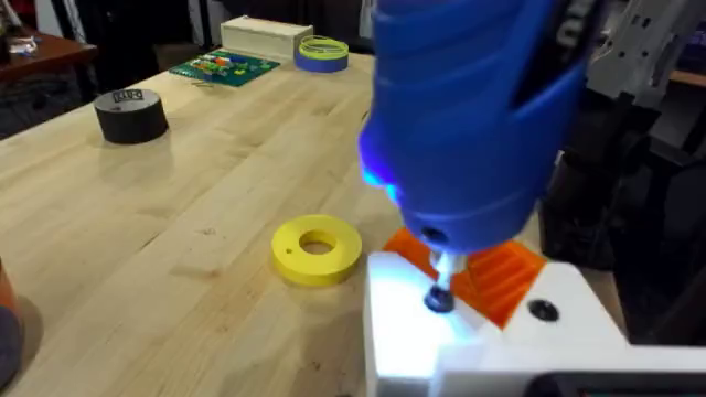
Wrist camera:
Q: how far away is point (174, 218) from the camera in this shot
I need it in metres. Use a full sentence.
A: The estimated depth of point (174, 218) from the camera is 0.439m.
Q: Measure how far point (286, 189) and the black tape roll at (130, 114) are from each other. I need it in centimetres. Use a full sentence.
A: The estimated distance from the black tape roll at (130, 114) to point (286, 189) is 24.4cm.
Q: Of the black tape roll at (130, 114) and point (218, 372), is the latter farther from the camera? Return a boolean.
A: false
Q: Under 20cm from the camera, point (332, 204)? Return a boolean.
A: false
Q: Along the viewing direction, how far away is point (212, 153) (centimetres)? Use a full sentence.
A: The range from the camera to point (212, 153) is 55.6cm.
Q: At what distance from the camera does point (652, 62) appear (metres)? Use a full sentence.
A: The camera sees point (652, 62) at a depth of 0.348m.
